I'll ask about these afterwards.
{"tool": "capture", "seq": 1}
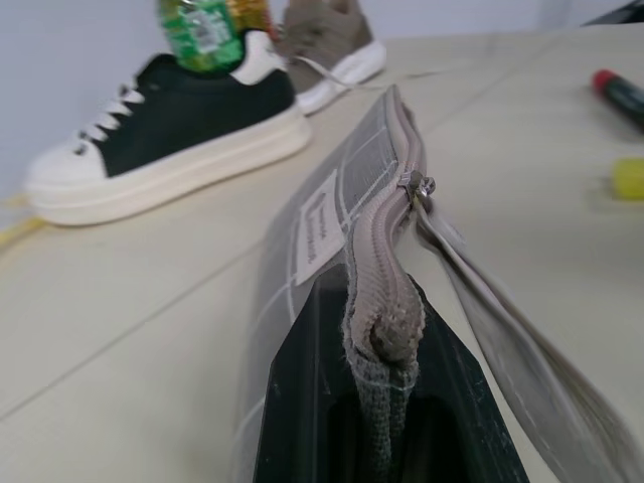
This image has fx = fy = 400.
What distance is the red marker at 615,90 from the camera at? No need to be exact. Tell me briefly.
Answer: It's roughly 32 cm from the lens.
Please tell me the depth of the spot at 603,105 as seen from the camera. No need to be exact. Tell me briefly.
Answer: Roughly 32 cm.
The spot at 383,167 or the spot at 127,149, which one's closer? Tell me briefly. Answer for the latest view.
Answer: That would be the spot at 383,167.
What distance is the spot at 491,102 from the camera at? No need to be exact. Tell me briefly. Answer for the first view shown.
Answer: I'd estimate 38 cm.
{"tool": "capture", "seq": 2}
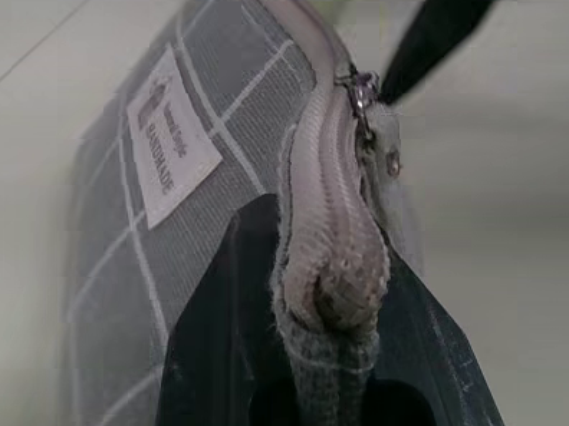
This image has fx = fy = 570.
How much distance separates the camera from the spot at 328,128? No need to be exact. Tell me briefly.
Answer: Somewhere near 9 cm.
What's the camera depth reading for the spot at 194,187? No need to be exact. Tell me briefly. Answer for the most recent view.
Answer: Close to 13 cm.
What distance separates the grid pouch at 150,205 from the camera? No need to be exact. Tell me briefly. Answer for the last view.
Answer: 14 cm, roughly.
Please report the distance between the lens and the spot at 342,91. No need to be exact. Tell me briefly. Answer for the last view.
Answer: About 10 cm.
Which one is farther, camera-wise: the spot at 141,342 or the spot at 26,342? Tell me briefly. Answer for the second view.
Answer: Probably the spot at 26,342.
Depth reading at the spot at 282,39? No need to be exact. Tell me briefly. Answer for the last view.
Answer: The depth is 13 cm.
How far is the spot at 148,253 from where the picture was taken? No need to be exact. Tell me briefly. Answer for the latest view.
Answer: It's roughly 13 cm from the lens.
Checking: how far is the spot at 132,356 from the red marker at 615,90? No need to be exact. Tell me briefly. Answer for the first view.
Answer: Approximately 40 cm.
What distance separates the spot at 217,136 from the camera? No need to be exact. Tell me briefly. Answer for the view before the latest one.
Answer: The spot at 217,136 sits about 34 cm away.
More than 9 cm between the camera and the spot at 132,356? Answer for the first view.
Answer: yes
